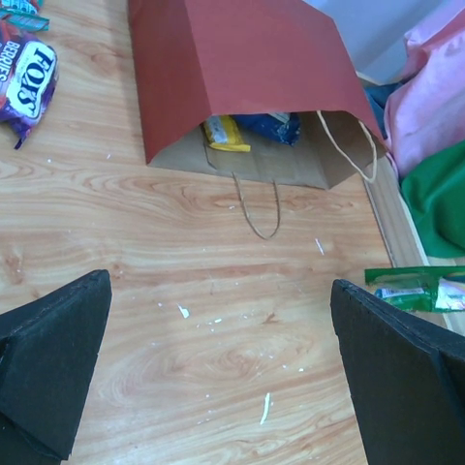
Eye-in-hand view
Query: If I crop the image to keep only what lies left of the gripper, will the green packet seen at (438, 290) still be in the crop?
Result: No.
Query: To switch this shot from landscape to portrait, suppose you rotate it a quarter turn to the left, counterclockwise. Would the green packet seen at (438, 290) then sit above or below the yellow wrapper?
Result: Above.
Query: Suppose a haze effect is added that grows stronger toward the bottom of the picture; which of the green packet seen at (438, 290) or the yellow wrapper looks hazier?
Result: The green packet.
